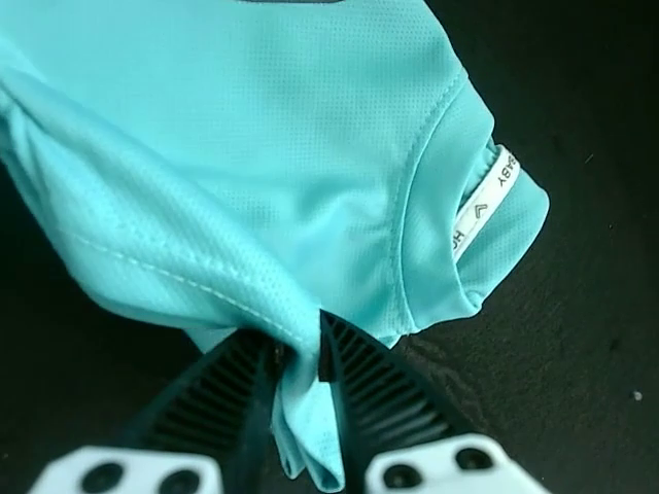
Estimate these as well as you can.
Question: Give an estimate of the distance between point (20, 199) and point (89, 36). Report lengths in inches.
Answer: 2 inches

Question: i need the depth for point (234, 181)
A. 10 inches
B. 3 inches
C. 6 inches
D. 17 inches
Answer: C.

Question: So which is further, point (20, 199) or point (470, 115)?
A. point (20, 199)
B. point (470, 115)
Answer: B.

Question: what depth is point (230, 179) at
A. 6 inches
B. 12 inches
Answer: A.

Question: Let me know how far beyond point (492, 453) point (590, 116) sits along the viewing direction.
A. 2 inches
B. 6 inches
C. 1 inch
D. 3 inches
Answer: B.

